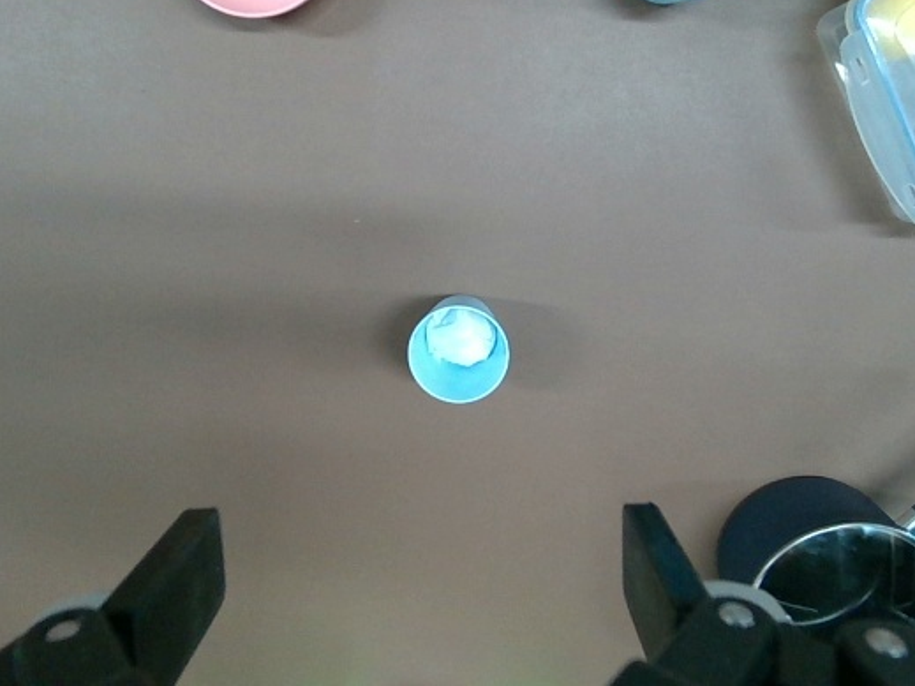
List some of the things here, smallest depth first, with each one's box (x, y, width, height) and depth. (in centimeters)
1. white crumpled object: [427, 307, 70, 60]; 57.7 cm
2. blue plastic cup: [407, 295, 103, 109]; 57.9 cm

